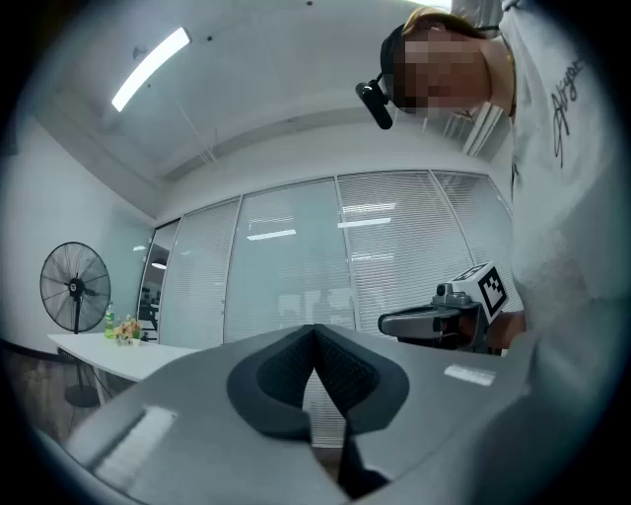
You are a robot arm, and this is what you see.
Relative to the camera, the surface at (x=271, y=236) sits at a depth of 1.24 meters.
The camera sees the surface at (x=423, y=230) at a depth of 1.02 meters.
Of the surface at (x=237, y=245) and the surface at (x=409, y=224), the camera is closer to the surface at (x=409, y=224).
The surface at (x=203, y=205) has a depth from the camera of 1.51 meters.
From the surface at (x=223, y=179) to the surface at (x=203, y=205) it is 0.43 meters.
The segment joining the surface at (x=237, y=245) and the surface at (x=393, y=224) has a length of 1.36 meters.
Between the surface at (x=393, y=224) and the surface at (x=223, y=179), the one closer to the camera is the surface at (x=393, y=224).
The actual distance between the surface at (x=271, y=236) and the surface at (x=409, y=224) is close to 1.14 meters.
